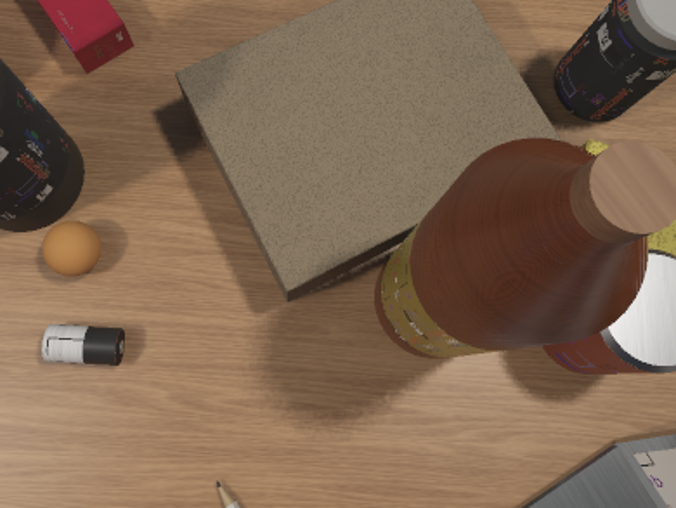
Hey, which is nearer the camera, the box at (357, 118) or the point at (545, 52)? the box at (357, 118)
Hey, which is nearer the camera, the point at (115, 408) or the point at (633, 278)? the point at (633, 278)
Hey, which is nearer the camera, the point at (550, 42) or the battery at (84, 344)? the battery at (84, 344)
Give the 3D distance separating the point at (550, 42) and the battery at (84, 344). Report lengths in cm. 43.1 cm
